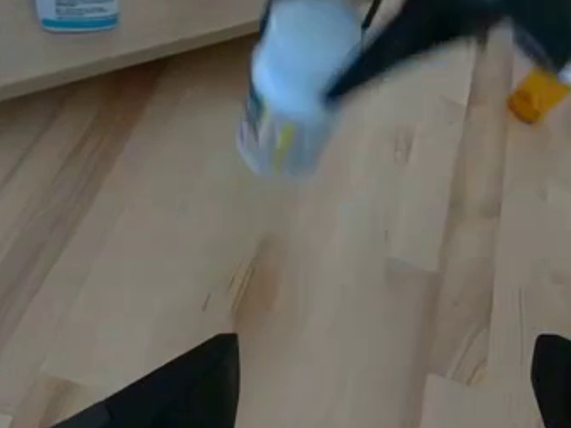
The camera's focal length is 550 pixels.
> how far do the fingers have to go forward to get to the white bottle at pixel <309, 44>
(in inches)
6.6
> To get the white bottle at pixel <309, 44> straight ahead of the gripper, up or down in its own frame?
up
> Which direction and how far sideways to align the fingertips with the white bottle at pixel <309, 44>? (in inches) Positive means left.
1.0
